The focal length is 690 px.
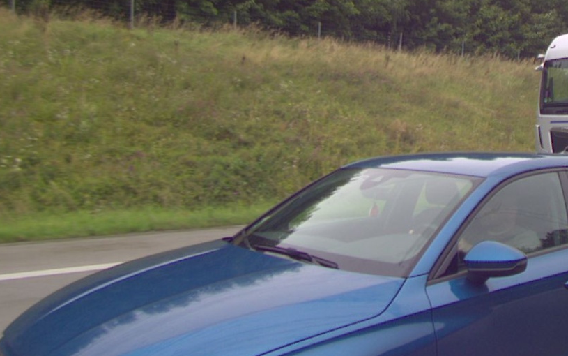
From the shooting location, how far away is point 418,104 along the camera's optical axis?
86.9 feet

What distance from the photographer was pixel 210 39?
27046mm

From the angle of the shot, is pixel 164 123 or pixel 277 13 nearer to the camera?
pixel 164 123

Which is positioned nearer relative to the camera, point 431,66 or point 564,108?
point 564,108

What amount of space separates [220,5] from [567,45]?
30.0 metres

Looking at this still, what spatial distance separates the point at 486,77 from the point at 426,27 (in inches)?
638

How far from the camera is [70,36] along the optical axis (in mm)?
23331

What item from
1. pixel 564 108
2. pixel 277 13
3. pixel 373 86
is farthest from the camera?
pixel 277 13

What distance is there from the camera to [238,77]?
917 inches

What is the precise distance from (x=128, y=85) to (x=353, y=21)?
27.6m

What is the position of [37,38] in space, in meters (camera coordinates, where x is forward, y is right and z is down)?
(22.28, -7.33, -4.08)

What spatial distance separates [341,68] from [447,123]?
4746 mm

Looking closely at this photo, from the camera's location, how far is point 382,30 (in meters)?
46.8

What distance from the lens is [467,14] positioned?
50103mm

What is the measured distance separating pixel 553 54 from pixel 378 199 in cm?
924

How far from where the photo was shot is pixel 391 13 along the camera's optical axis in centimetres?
4495

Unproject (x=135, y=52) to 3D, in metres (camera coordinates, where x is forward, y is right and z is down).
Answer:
(23.25, -4.68, -3.92)

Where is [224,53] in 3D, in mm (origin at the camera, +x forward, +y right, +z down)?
(25986, -2081, -4423)

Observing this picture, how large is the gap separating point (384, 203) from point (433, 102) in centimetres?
2344

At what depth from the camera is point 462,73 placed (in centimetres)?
3260

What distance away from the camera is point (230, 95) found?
2094 centimetres

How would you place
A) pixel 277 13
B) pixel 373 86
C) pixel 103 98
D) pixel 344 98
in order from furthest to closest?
pixel 277 13 → pixel 373 86 → pixel 344 98 → pixel 103 98
